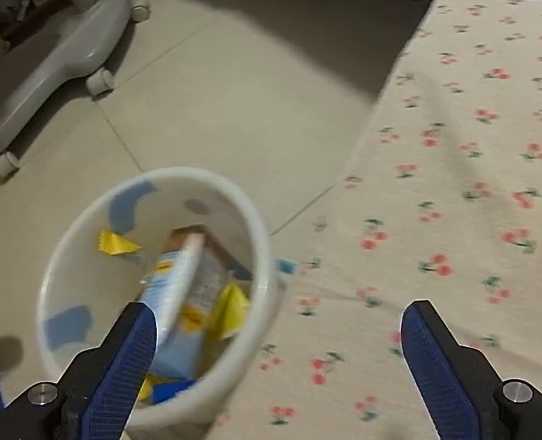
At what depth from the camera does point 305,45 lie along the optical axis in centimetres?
81.8

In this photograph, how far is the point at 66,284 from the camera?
30.6cm

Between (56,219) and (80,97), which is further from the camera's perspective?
(80,97)

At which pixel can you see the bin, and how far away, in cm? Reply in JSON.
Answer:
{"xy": [58, 266], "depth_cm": 30.0}

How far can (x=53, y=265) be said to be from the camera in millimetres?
298

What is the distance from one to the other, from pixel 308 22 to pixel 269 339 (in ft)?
2.666

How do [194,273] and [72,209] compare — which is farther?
[72,209]

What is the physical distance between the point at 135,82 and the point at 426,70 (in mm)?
797

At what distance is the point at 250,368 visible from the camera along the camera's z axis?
216 mm

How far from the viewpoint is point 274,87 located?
30.55 inches

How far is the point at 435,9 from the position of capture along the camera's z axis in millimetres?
321

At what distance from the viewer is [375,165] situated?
25.7 centimetres

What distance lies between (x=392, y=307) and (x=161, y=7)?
116.8 cm

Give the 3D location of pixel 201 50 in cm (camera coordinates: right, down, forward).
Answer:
(-16.2, -38.6, 90.9)

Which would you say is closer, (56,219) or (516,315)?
(516,315)

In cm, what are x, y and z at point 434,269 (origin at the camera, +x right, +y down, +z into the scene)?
(8.4, 2.6, 20.8)

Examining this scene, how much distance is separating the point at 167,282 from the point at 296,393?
0.522 feet

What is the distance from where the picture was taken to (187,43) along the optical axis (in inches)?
37.14
